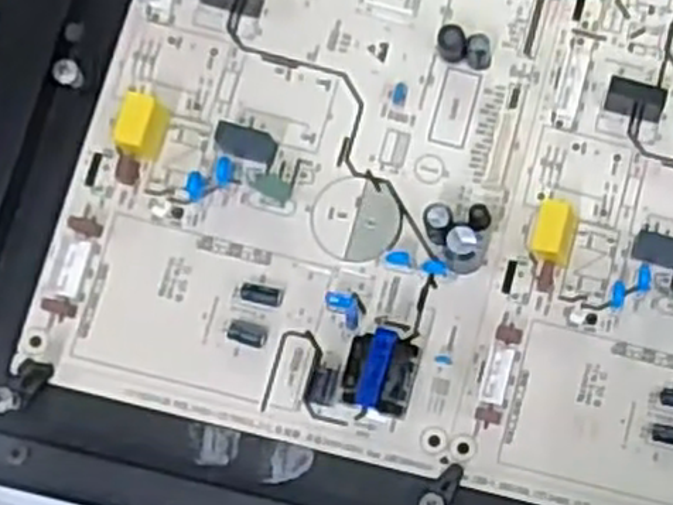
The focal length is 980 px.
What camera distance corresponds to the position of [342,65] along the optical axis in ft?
1.192

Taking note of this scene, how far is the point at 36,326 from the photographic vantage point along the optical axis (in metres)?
0.356

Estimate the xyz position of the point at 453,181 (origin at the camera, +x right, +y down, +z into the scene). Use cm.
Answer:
(4.2, -2.4, 34.8)

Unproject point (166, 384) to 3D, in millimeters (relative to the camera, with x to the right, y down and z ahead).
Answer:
(-54, 45, 346)

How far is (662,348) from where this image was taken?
32.2 cm

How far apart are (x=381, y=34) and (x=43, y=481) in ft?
0.617

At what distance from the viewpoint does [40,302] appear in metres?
0.356

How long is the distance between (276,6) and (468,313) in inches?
5.08

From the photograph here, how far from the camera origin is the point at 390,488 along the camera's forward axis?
0.324 metres

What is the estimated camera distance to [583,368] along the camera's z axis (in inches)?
12.78

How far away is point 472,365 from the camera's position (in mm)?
331

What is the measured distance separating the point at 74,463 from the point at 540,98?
199 millimetres

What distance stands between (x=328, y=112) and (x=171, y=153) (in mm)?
55

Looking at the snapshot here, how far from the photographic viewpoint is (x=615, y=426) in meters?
0.318

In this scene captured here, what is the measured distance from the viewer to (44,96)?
0.369 m

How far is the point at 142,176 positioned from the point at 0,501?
116mm

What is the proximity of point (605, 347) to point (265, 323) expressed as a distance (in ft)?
0.380

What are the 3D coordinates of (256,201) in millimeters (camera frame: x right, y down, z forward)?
(-24, -16, 356)
